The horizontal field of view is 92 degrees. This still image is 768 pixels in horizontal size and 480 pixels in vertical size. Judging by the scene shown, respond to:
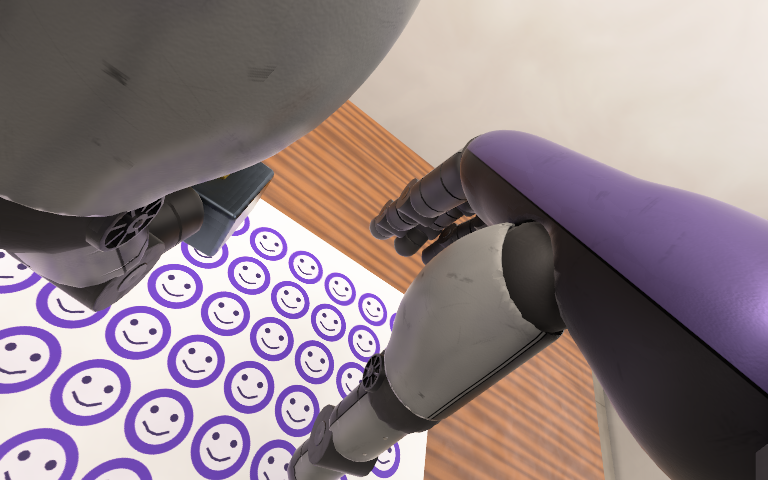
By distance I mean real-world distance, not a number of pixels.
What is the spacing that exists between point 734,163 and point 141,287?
1796 mm

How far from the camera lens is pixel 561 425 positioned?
0.69 meters

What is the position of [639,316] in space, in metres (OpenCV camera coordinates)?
(0.058, 0.017, 0.085)

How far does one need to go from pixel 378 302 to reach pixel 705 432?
505 mm

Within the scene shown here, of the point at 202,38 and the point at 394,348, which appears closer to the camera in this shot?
the point at 202,38

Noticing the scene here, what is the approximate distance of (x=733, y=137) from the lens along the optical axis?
1.27 meters

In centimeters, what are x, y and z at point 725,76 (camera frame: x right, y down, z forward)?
(105.1, -50.3, 115.6)

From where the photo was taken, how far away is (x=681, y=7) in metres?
1.07

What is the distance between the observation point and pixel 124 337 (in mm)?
345

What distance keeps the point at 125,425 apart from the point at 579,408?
2.519ft

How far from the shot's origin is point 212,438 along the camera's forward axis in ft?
1.13

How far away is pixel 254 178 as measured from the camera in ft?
0.64

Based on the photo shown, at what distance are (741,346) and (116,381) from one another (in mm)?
404

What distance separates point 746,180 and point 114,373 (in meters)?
1.90

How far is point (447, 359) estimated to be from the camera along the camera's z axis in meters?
0.14

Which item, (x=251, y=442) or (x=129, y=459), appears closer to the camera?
(x=129, y=459)

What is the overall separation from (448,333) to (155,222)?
0.11 metres

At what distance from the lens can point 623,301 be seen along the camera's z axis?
0.294 ft

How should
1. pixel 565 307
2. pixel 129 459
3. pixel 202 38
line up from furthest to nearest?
pixel 129 459, pixel 565 307, pixel 202 38

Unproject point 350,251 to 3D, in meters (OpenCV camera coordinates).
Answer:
(-0.054, 0.018, 0.601)

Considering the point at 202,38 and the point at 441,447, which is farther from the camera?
the point at 441,447

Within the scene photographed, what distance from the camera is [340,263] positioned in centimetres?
56.6

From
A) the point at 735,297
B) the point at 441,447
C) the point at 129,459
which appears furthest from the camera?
the point at 441,447
